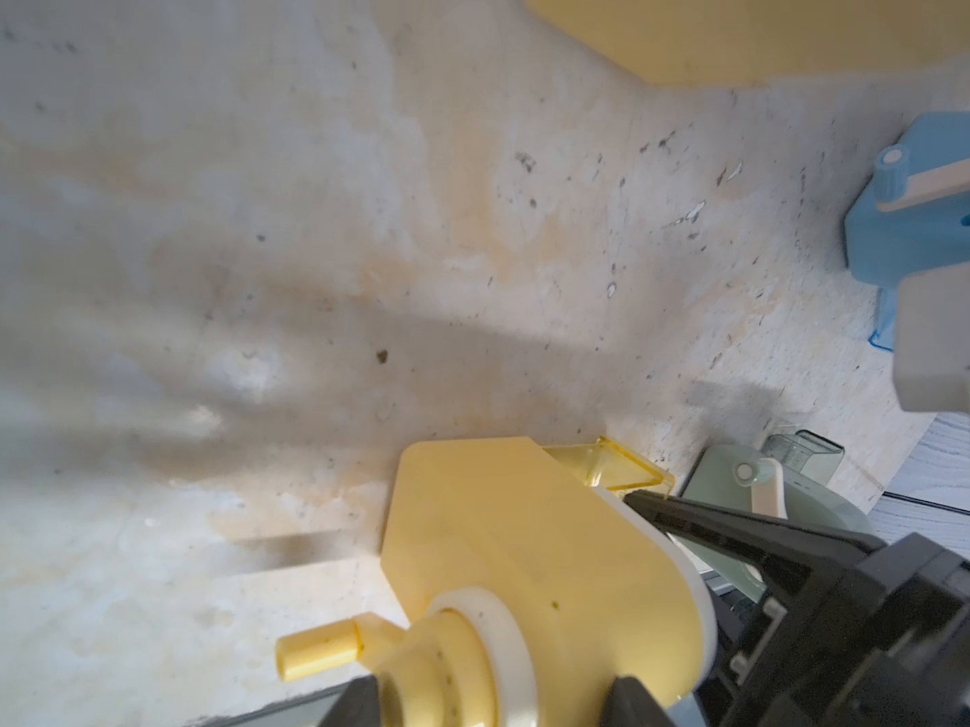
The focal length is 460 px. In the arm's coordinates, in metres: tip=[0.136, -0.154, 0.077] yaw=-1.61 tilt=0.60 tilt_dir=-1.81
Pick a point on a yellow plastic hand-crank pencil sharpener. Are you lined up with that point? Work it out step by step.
Yellow plastic hand-crank pencil sharpener: pixel (539, 601)
Spot straight below the gripper: (473, 679)
Gap right in the picture ~ 0.016 m
Gap up in the picture ~ 0.013 m
Picture right, in the arm's axes = (cos(yaw), sin(yaw)) = (cos(-1.61), sin(-1.61)) = (-0.039, -0.999)
Picture up, in the arm's axes = (-sin(yaw), cos(yaw)) = (0.999, -0.039)
Move = gap right * picture right + gap up * picture up = 0.016 * (-0.039, -0.999) + 0.013 * (0.999, -0.039) = (0.012, -0.016) m
New position = tip + move = (0.136, -0.154) + (0.012, -0.016) = (0.148, -0.170) m
Distance to move = sqrt(0.012**2 + (-0.016)**2) = 0.02000 m
Lined up (within 0.02 m)? 0.02000 >= 0.02, so no
